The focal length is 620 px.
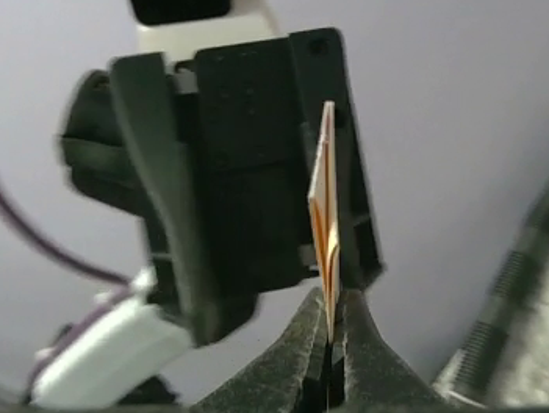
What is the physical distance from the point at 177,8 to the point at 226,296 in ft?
0.40

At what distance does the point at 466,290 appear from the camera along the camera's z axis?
0.84 meters

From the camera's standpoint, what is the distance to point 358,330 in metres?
0.11

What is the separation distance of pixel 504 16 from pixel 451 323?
1.393 feet

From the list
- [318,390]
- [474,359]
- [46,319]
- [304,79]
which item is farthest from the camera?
[46,319]

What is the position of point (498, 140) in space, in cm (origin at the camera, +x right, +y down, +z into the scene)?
(29.2, -8.7, 77.2)

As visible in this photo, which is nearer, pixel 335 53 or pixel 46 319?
pixel 335 53

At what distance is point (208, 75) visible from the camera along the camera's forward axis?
253mm

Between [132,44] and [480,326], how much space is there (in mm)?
521

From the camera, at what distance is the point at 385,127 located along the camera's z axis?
771mm

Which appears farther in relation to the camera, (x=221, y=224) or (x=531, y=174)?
(x=531, y=174)

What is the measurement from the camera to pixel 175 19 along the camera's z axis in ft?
0.89

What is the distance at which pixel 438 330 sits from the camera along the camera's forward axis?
2.825 ft

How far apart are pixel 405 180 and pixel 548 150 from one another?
0.640ft

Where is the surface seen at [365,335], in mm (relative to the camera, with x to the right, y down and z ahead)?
(16, 23, 107)

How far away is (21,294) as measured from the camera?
83.5 cm

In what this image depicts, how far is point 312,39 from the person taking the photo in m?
0.24

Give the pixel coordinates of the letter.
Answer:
(326, 208)
